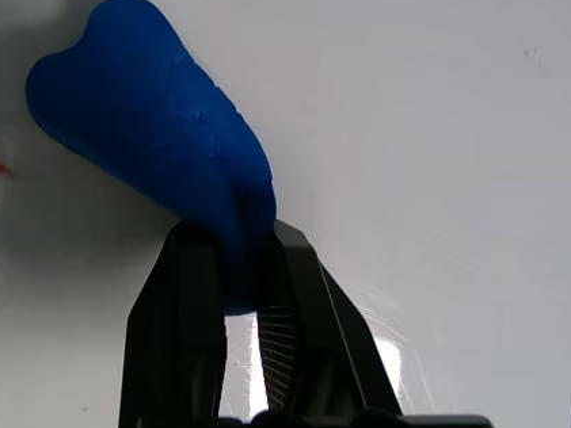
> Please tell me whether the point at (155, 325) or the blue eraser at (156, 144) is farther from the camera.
The blue eraser at (156, 144)
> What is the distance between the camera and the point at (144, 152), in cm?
Approx. 11.4 cm
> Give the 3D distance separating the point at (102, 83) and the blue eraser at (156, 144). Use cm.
Approx. 1.8 cm
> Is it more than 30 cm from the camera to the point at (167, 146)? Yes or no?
No
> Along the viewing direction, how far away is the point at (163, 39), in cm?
Approx. 11.4 cm
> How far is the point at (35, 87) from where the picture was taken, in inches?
Approx. 4.5 in
